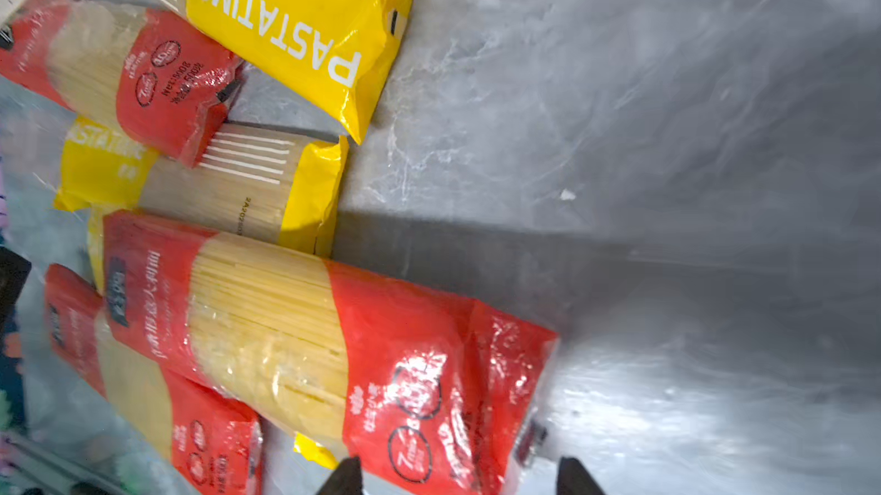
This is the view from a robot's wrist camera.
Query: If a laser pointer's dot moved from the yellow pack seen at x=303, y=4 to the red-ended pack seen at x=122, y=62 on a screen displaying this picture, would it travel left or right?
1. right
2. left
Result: 2. left
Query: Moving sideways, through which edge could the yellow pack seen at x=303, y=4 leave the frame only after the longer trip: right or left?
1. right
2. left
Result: 1. right
